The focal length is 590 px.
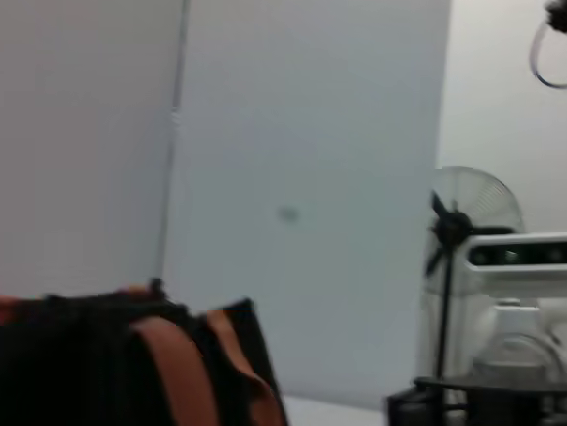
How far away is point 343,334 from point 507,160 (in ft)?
4.77

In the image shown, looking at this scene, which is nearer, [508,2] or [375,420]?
[375,420]

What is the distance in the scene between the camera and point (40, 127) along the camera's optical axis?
2.136 feet

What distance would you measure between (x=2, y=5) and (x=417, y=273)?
59.0 centimetres

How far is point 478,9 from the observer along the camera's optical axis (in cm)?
211.2

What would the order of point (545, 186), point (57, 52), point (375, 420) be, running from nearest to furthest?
point (57, 52)
point (375, 420)
point (545, 186)

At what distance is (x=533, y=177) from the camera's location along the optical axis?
2.06 metres

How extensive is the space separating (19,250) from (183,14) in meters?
0.45

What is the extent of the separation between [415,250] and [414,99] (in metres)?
0.21

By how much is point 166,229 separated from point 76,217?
0.715 ft

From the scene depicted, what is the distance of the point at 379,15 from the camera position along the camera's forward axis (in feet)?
2.74

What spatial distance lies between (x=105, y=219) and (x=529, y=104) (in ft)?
5.63

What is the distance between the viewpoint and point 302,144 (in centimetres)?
86.9

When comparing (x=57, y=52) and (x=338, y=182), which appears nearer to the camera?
(x=57, y=52)

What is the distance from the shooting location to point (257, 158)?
0.89 meters

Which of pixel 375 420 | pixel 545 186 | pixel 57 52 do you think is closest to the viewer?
pixel 57 52

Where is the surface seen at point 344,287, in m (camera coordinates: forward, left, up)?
(0.850, -0.087, -0.106)

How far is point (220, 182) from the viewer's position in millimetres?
907

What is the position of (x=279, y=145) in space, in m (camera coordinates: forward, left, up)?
(0.879, 0.007, 0.100)

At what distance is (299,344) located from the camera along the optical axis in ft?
2.85

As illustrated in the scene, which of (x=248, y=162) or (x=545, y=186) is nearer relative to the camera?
(x=248, y=162)

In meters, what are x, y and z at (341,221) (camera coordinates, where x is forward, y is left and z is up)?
(0.851, -0.083, -0.013)

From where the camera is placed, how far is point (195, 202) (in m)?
0.92
